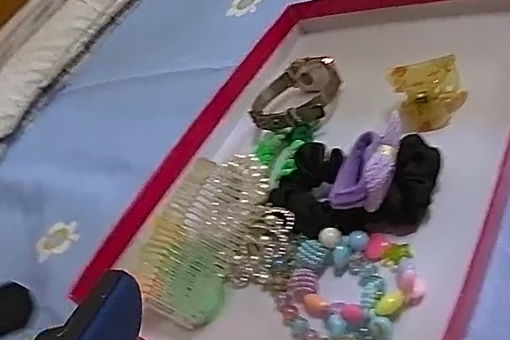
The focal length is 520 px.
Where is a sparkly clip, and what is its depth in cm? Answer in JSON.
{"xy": [430, 85], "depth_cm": 27.1}
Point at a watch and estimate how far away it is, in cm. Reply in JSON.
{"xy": [308, 74], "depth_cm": 34.5}
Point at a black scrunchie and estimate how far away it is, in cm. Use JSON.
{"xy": [410, 191], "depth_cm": 22.5}
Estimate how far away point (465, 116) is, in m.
0.274
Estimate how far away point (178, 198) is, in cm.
26.3
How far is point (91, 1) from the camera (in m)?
0.690
